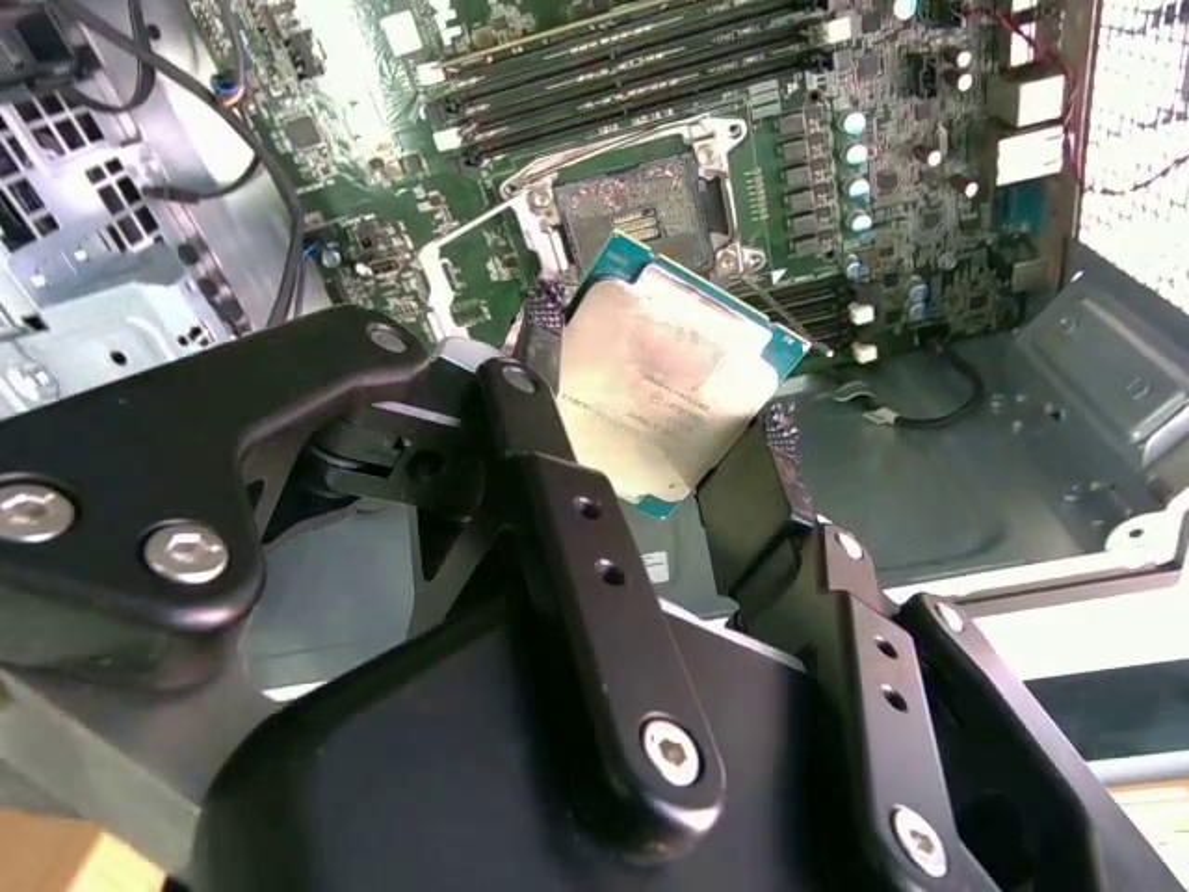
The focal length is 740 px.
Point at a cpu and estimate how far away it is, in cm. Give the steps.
Position in the image: (671, 380)
Opposite edges: (565, 327), (740, 435)
Size in pixels = sqrt((740 - 565)^2 + (435 - 327)^2) = 206 px
Actual size: about 4.0 cm
Depth = focal length * actual size / size in pixels = 740 * 4.0 / 206 = 14.4 cm
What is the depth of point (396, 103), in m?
0.290
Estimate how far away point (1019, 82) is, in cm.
25.8
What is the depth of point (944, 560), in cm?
24.4
